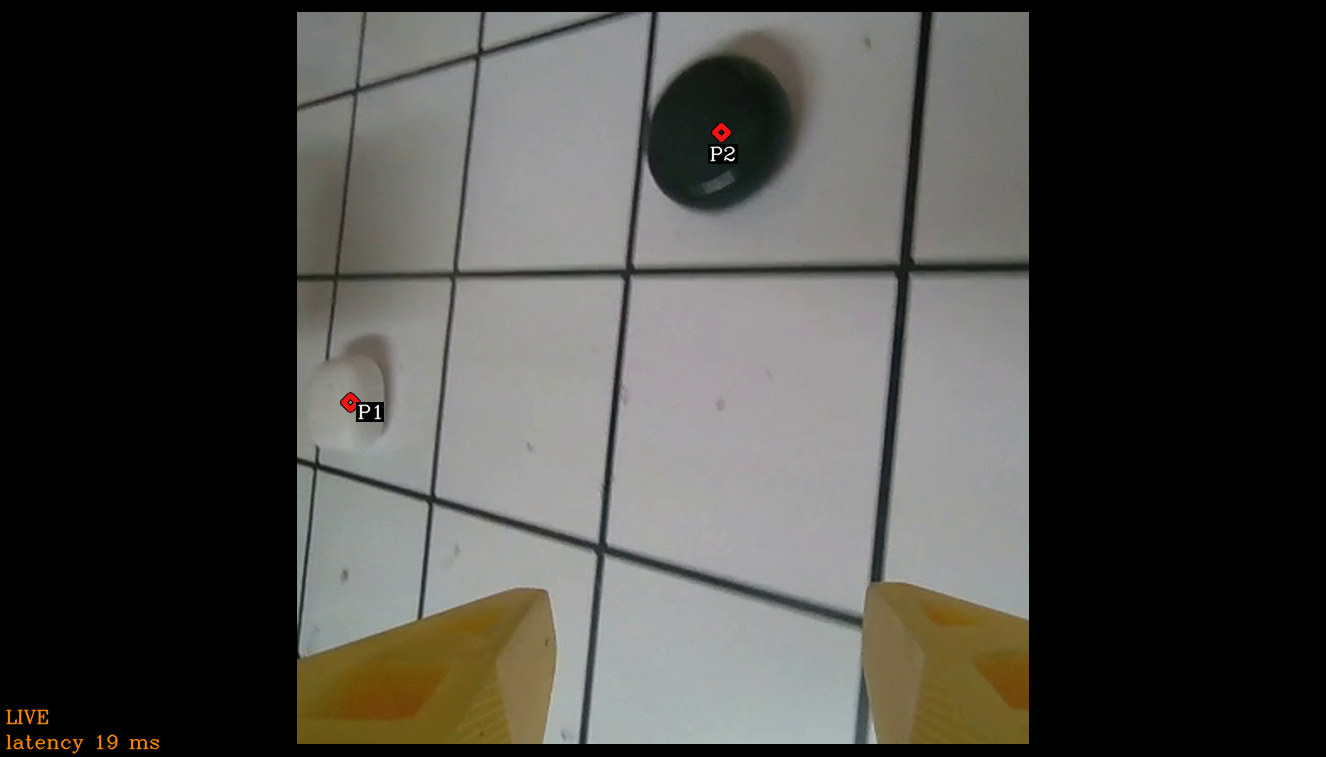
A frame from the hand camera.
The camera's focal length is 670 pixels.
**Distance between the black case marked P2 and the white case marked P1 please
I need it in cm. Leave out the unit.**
22.3

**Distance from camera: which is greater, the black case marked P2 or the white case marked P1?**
white case

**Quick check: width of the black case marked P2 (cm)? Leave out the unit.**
4.9

